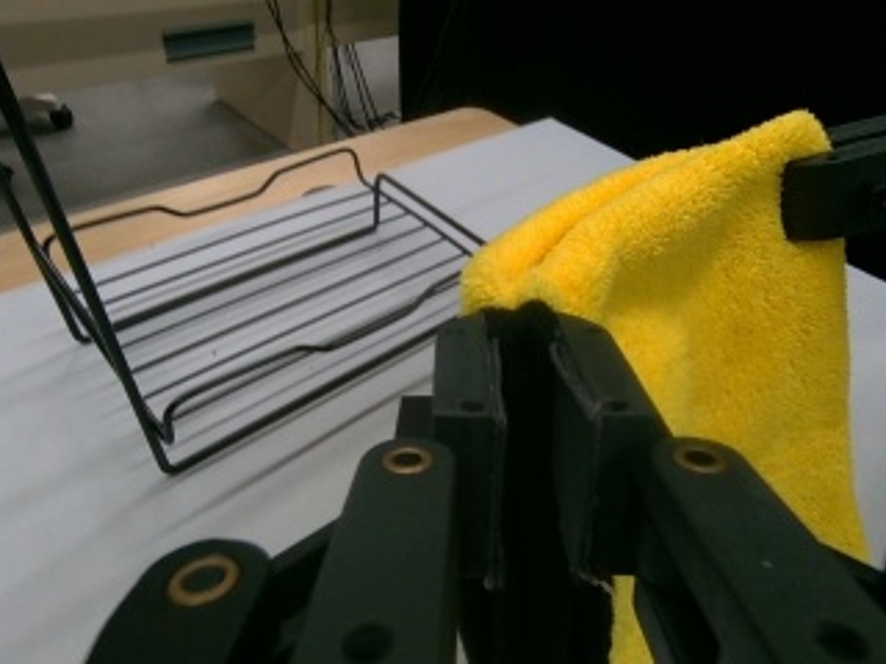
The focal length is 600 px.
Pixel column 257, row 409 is 0.0 cm above the table.
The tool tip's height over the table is 15.5 cm.
